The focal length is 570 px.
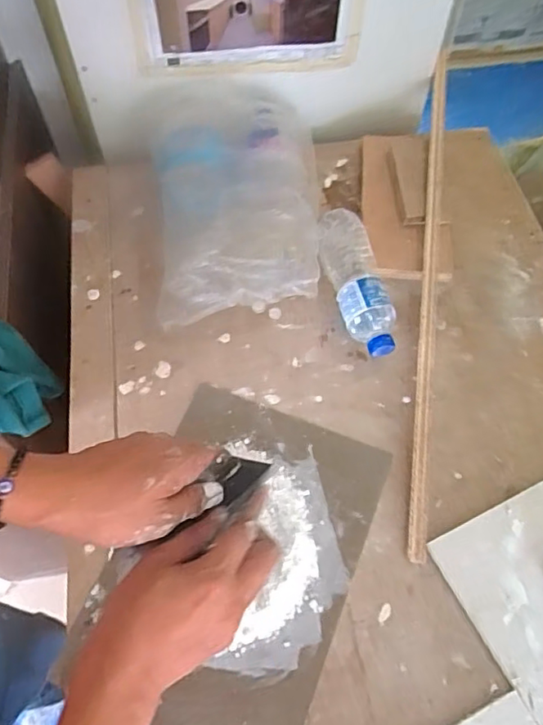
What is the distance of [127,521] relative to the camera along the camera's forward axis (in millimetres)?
379

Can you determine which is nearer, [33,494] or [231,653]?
[33,494]

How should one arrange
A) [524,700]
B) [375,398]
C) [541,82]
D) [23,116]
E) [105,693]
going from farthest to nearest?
[541,82] > [23,116] > [375,398] > [524,700] > [105,693]

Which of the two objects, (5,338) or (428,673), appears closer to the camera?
(428,673)

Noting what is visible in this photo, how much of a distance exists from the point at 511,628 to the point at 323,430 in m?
0.27

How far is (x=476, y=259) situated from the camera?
31.00 inches

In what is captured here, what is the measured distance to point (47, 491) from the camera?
0.37 metres

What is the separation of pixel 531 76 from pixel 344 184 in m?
1.67

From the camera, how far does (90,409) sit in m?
0.68

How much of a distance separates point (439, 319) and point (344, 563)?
325 millimetres

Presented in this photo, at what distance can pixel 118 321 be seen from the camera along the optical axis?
28.82 inches

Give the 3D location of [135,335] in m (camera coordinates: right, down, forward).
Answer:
(-0.172, -0.035, 0.720)

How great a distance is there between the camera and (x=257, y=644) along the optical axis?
549 millimetres

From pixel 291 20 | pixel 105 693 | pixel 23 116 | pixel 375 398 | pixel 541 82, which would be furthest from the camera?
pixel 541 82

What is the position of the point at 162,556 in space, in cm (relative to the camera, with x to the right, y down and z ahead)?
(-7.6, 13.5, 39.9)

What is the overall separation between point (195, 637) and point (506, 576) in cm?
34.9

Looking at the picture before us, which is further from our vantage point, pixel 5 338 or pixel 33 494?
pixel 5 338

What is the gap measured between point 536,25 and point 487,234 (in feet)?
5.63

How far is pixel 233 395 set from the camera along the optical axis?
679 mm

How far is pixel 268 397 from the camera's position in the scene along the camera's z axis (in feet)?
2.22

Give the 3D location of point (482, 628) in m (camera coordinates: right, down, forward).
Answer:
(0.204, 0.256, 0.550)

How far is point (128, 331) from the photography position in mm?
723

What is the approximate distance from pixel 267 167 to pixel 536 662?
615 millimetres
